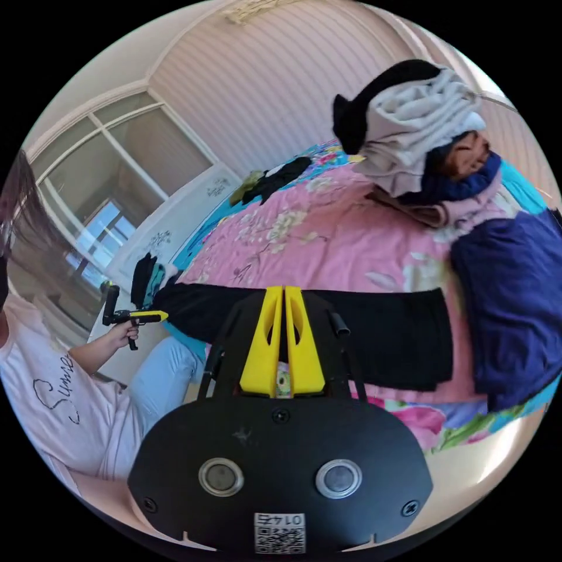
Relative to the camera, the surface at (x=395, y=402) sits at a depth of 16.4 centimeters.
The camera is separated from the surface at (x=203, y=215) by 164.1 centimeters.
The surface at (x=383, y=417) is at a depth of 3.9 centimeters.
The camera sees the surface at (x=361, y=188) at a depth of 48.2 centimeters.
The distance from the surface at (x=395, y=402) to the surface at (x=379, y=313) is 14.1 centimeters.
The z-distance from the camera to the surface at (x=208, y=185) is 165.6 centimeters.
The camera depth at the surface at (x=379, y=313) is 23.3 centimeters.
The camera depth at the surface at (x=281, y=150) is 160.3 centimeters.
